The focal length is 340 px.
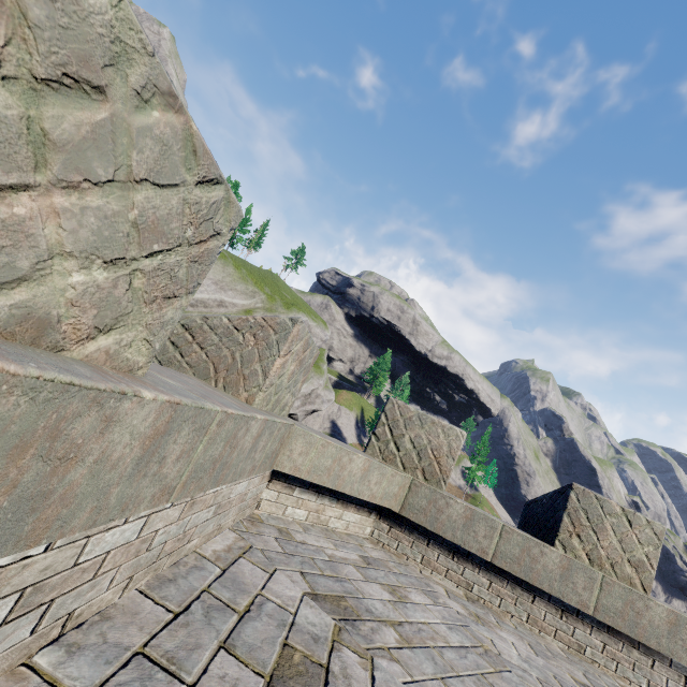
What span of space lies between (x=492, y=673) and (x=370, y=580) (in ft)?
4.01

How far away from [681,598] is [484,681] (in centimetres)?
10610

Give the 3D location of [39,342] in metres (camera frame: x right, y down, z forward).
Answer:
(-0.97, 0.00, 1.09)

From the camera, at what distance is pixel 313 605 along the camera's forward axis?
8.29 feet

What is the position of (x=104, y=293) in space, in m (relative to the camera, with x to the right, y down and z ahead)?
(-0.86, -0.18, 1.24)

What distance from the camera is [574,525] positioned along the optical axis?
502 centimetres

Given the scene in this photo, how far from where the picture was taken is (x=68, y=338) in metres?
1.18

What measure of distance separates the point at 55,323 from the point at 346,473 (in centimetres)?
371

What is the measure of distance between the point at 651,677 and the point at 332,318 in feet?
251

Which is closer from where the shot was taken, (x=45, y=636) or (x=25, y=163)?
(x=25, y=163)

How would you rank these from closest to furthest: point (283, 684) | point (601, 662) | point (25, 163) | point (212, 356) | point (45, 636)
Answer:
point (25, 163), point (45, 636), point (283, 684), point (212, 356), point (601, 662)

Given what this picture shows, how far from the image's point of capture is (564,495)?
17.1ft

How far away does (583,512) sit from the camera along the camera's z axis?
5.05 m

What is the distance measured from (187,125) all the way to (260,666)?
8.29 ft

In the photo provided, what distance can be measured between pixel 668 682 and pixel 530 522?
211 centimetres

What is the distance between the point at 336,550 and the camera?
3.90 meters

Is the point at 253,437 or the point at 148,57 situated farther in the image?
the point at 253,437

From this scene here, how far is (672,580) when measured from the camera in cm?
7100

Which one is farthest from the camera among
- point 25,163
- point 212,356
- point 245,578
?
point 212,356

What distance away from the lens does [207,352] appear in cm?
339

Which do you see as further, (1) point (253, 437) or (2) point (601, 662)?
(2) point (601, 662)

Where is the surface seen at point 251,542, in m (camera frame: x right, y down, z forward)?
(-0.81, 1.77, 3.05)

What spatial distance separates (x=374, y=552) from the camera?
14.7ft
